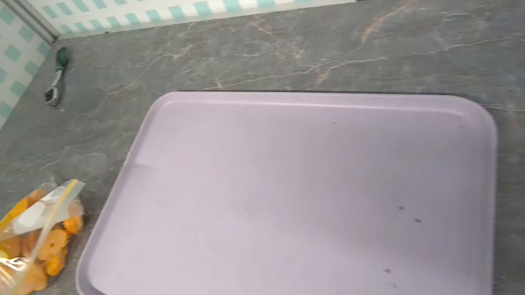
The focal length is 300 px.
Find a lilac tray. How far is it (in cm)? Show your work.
Position in the image: (310, 209)
Edges: (78, 261), (493, 271)
Apparent size = √((493 - 78)² + (271 - 261)²) = 415 px
Actual size ≈ 40.9 cm
Distance = focal length × actual size / apparent size = 300 × 40.9 / 415 = 29.6 cm
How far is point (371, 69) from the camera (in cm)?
32.6
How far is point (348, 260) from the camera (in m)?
0.25
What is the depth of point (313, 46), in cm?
37.5
